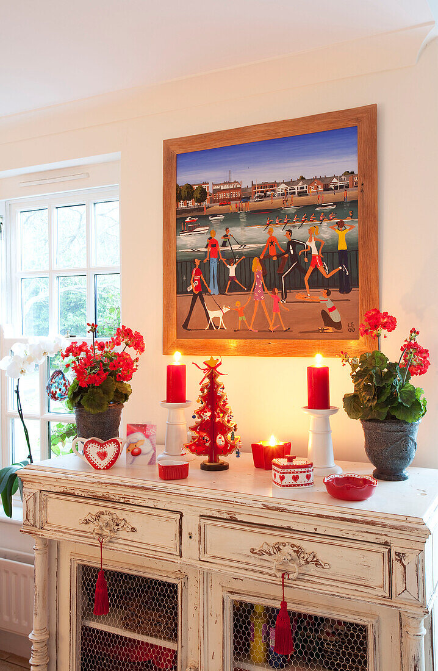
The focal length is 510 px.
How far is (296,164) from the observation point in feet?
5.61

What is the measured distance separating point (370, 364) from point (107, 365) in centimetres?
84

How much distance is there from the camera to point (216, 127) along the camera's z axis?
6.09 ft

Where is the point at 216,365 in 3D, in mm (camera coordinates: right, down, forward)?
(-7, 95, 1611)

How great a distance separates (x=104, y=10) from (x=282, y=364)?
47.3 inches

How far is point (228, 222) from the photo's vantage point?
181cm

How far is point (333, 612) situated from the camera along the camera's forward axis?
1282 mm

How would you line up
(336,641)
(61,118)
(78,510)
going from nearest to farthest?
(336,641)
(78,510)
(61,118)

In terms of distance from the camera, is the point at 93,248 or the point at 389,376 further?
the point at 93,248

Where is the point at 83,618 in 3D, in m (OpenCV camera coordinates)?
(-0.43, 0.91, 1.64)

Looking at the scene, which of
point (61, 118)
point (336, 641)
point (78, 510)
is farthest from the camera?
point (61, 118)

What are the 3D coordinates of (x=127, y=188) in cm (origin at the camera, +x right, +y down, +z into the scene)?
(-36, -58, 202)

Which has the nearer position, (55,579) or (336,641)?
(336,641)

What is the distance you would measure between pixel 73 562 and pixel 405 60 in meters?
1.89

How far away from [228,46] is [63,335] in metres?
1.38

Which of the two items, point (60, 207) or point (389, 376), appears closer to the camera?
point (389, 376)

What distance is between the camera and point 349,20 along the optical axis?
151 centimetres

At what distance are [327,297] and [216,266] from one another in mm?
417

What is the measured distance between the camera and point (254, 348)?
1.77 m

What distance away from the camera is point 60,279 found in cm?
237

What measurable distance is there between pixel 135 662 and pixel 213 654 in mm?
296

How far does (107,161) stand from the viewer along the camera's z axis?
216 centimetres

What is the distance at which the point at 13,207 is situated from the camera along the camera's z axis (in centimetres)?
248
